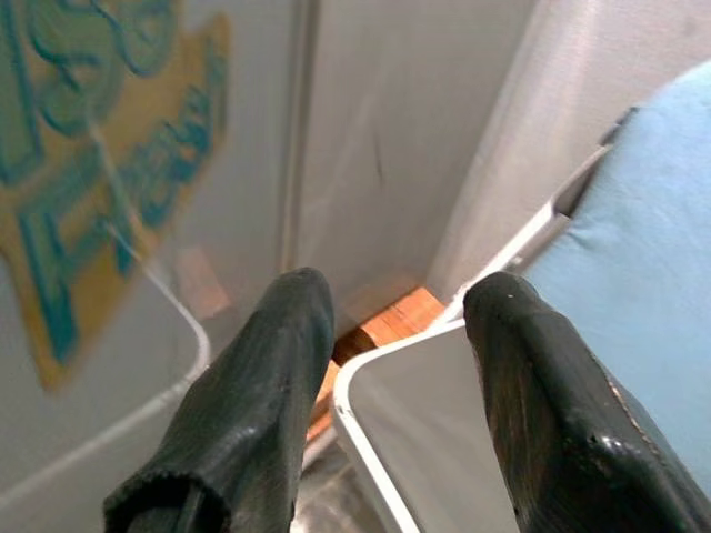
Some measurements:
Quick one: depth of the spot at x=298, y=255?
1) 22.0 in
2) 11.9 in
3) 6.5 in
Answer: 1
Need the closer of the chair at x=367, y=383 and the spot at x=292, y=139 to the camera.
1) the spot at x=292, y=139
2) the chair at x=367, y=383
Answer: 1
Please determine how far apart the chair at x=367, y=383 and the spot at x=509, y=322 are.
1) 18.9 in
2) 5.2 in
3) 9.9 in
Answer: 1
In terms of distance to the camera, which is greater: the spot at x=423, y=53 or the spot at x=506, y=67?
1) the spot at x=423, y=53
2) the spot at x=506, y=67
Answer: 2
